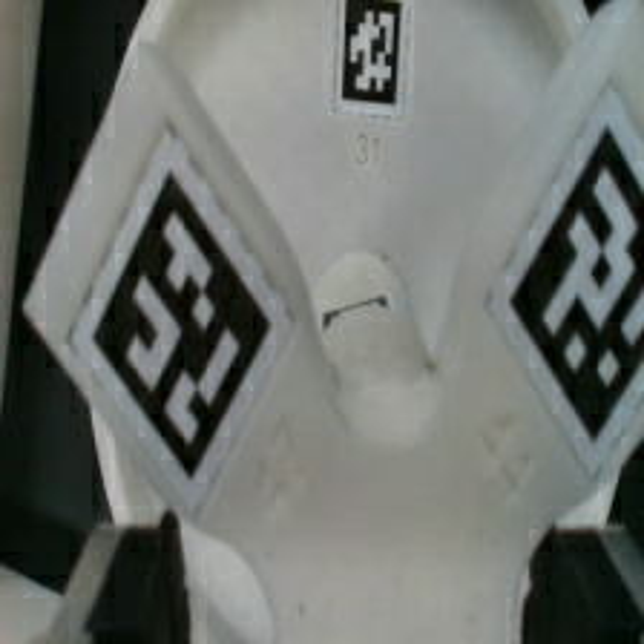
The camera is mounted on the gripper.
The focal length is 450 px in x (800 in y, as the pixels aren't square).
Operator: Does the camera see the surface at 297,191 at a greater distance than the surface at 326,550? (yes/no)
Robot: Yes
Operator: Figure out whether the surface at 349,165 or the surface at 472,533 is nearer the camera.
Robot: It looks like the surface at 472,533 is nearer.
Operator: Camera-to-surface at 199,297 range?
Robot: 2.7 inches from the camera.
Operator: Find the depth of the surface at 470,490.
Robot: Around 2.9 inches.
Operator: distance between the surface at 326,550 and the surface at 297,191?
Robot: 4.3 inches
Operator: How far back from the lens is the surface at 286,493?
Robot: The surface at 286,493 sits about 2.8 inches away.
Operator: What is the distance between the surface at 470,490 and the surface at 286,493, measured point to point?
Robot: Somewhere around 1.2 inches.
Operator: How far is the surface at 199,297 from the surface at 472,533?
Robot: 1.9 inches
